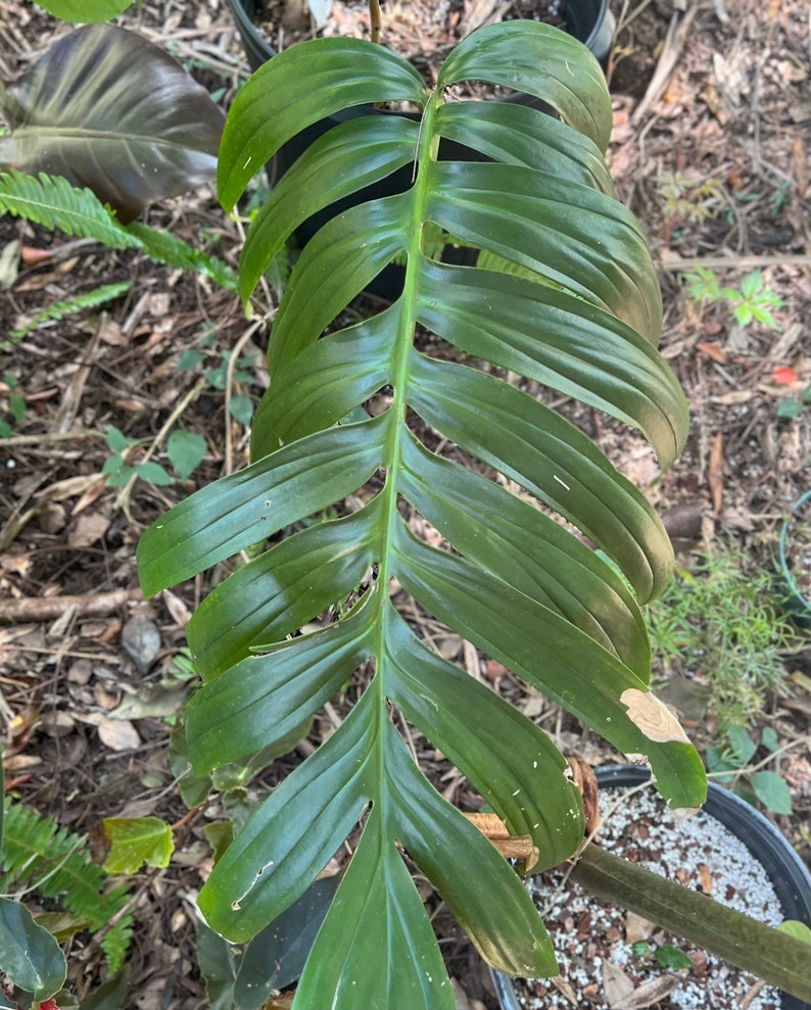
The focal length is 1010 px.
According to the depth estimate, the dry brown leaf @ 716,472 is 1274 mm from the camera.
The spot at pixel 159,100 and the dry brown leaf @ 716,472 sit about 786 mm from each other.
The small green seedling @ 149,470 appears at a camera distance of 1171 mm.
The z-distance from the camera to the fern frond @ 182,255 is 1096 mm.
